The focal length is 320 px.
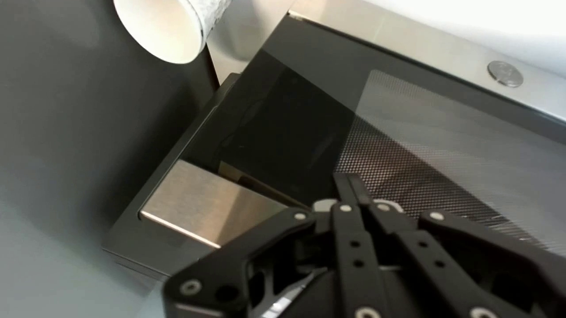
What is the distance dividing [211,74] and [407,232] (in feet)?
1.508

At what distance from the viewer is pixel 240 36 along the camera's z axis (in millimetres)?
426

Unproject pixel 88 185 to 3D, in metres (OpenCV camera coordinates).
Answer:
(-0.219, 0.028, 0.362)

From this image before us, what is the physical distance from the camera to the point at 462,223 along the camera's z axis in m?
0.115

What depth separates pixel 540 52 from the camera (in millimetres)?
308

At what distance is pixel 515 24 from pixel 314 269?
313 millimetres

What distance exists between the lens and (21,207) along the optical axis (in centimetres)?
30.3

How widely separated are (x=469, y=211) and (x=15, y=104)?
0.368 meters

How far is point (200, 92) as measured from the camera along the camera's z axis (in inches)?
19.66

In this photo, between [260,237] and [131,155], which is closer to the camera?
[260,237]

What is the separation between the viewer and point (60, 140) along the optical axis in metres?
0.318

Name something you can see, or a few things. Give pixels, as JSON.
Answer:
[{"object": "dark door window", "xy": [305, 132]}]

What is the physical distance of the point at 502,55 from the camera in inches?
12.74

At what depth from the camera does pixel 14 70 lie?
26.5 cm

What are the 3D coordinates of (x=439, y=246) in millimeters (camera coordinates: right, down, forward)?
(46, 25, 96)

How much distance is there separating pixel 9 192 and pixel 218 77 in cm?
30.0

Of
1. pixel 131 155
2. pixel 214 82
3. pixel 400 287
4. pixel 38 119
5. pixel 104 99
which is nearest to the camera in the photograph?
pixel 400 287

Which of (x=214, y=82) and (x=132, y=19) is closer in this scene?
(x=132, y=19)
